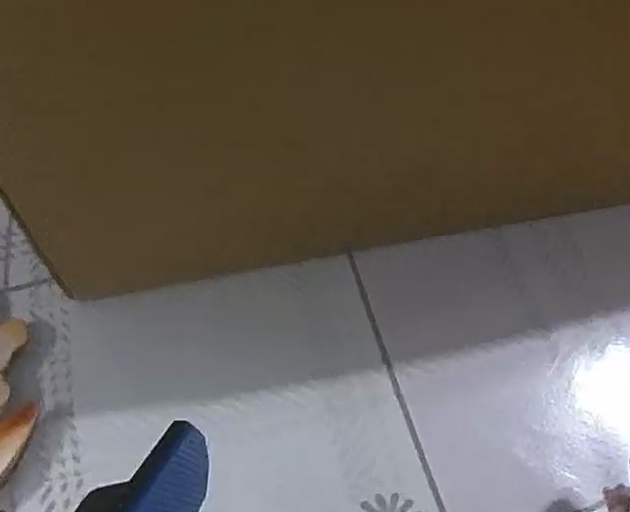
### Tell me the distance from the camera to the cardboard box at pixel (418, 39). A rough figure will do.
Roughly 103 millimetres from the viewpoint.

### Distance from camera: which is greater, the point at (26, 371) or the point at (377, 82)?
The point at (26, 371) is the more distant one.

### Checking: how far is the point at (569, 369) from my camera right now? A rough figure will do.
Roughly 140 millimetres.

